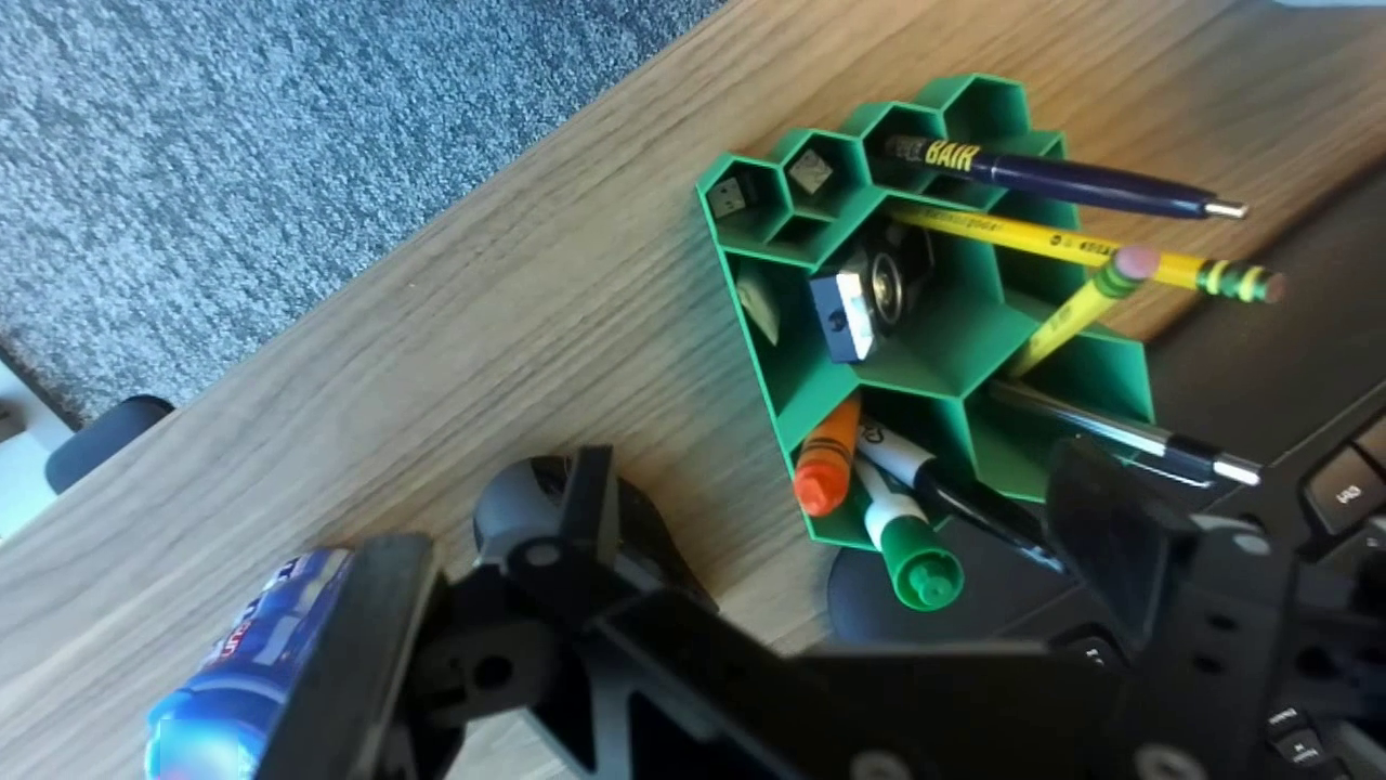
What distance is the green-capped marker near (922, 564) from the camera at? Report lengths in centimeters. About 20.5 centimeters.
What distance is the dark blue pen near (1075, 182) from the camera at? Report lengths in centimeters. About 19.8 centimeters.
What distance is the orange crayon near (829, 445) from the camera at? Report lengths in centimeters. About 21.4 centimeters.
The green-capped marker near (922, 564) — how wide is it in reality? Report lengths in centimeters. About 1.6 centimeters.
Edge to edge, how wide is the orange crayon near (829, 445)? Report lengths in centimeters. About 1.4 centimeters.
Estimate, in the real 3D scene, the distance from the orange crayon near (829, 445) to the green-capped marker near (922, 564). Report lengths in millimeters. About 39 millimeters.
